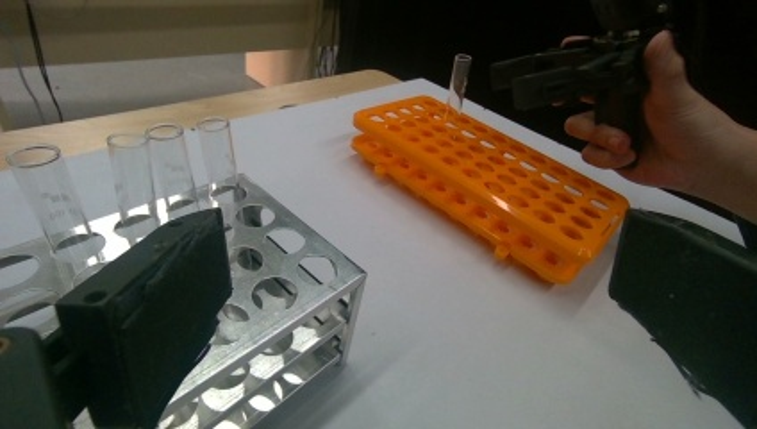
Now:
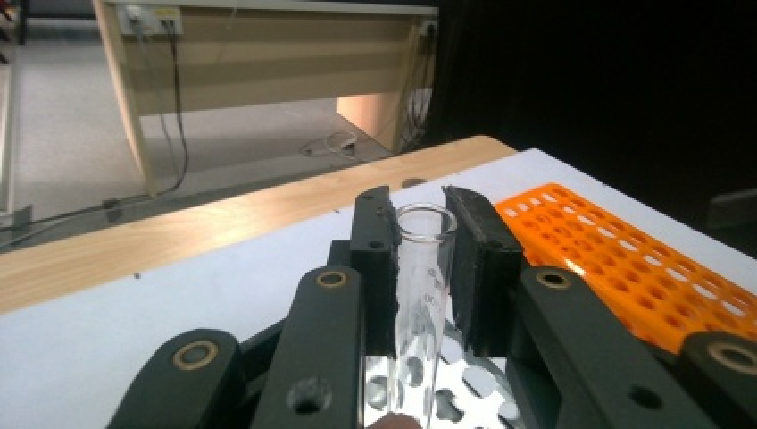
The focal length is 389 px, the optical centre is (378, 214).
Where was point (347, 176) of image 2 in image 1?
[216, 102]
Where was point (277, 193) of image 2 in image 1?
[128, 118]
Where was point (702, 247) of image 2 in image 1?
[564, 156]
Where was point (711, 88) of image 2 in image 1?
[587, 31]
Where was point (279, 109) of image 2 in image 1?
[179, 71]
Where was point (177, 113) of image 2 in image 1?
[40, 67]
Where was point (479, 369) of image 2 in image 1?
[290, 229]
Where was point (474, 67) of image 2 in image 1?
[378, 17]
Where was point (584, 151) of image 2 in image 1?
[485, 98]
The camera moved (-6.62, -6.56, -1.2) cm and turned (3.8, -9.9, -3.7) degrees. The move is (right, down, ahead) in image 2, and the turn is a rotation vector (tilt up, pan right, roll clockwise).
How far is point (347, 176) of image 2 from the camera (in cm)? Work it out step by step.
Same point in image 1: (216, 102)
Lens distortion: small
With the camera's turn undone = (216, 102) rotated by (-3.8, 9.9, 3.7) degrees = (298, 127)
Parallax in x = 298 - 347 = -49 px
Pixels from centre = 298 - 378 = -80 px
Depth = (focal length * move right - pixels from centre * move ahead) / parallax = (389 * (-6.62) - (-80) * (-1.2)) / (-49) = (-2575.18 - 96) / (-49) = -2671.18 / (-49) = 54.5 cm
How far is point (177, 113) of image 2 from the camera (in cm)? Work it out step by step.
Same point in image 1: (40, 67)
Lens distortion: small
With the camera's turn undone = (40, 67) rotated by (-3.8, 9.9, 3.7) degrees = (157, 94)
Parallax in x = 157 - 177 = -20 px
Pixels from centre = 157 - 378 = -221 px
Depth = (focal length * move right - pixels from centre * move ahead) / parallax = (389 * (-6.62) - (-221) * (-1.2)) / (-20) = (-2575.18 - 265.2) / (-20) = -2840.38 / (-20) = 142.0 cm
